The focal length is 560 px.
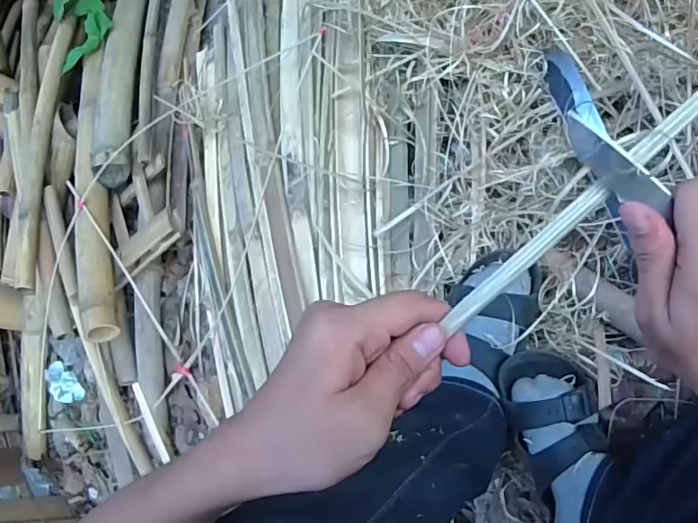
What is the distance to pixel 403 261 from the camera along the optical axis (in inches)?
26.78

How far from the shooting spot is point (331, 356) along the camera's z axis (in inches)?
9.23

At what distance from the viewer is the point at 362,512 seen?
0.354 metres

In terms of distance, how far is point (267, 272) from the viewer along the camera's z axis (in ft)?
2.445

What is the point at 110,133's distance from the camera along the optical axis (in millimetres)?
891

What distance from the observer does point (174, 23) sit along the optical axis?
1014 millimetres

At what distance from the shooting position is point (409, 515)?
1.259ft

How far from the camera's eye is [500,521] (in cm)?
59.7
